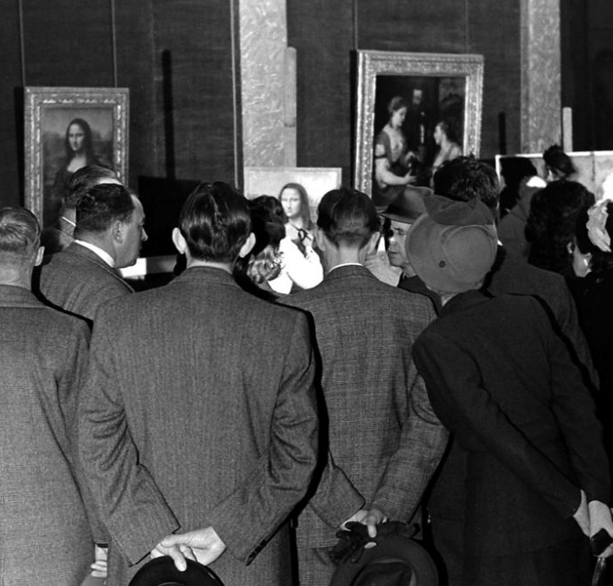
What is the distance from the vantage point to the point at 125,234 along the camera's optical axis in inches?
183

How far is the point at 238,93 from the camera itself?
10.0m

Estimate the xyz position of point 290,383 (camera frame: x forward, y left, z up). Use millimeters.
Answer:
(3675, 41, -233)

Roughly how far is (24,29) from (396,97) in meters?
3.37

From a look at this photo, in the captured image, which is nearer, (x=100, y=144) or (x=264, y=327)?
(x=264, y=327)

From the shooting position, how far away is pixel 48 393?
3929mm

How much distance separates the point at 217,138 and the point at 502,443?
6447 millimetres

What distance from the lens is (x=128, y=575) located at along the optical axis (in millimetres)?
3725

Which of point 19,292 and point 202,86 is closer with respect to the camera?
point 19,292

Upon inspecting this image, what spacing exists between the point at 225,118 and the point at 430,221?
6.15m

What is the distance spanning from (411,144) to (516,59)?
2047mm

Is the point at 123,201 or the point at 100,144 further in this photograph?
the point at 100,144

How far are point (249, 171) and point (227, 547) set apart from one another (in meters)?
5.41

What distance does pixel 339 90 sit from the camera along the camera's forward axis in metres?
10.8

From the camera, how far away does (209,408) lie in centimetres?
365

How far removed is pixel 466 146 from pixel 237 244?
795 cm

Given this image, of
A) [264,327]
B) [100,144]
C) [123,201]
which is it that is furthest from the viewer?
[100,144]

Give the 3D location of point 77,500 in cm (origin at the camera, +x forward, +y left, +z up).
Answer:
(398, 64, -58)

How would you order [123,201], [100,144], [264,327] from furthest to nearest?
[100,144], [123,201], [264,327]

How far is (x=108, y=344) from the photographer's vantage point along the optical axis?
367 centimetres

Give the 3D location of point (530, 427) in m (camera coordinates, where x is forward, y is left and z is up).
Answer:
(3.87, -0.61, -0.36)

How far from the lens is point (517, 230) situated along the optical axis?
9.79m

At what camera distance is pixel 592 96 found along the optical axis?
13406mm
